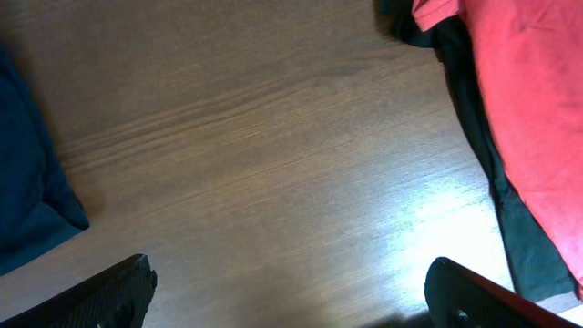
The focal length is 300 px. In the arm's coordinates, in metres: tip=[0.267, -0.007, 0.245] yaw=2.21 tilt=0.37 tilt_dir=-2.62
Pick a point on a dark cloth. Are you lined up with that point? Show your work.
Dark cloth: at (43, 218)
Where the gripper would land: (279, 179)
Gap right in the picture ≈ -0.260 m
Gap up in the picture ≈ -0.042 m
Picture right, in the arm's axes = (cos(yaw), sin(yaw)) = (cos(2.21), sin(2.21)) = (-0.597, 0.803)
Picture up, in the arm's axes = (-sin(yaw), cos(yaw)) = (-0.803, -0.597)
Move = gap right × picture right + gap up × picture up = -0.260 × (-0.597, 0.803) + (-0.042) × (-0.803, -0.597) = (0.189, -0.184) m
Goal = tip + move = (0.267, -0.007) + (0.189, -0.184) = (0.456, -0.191) m
Distance to move = √(0.189² + (-0.184)²) = 0.264 m
Lined up (within 0.02 m)? 0.264 ≥ 0.02, so no
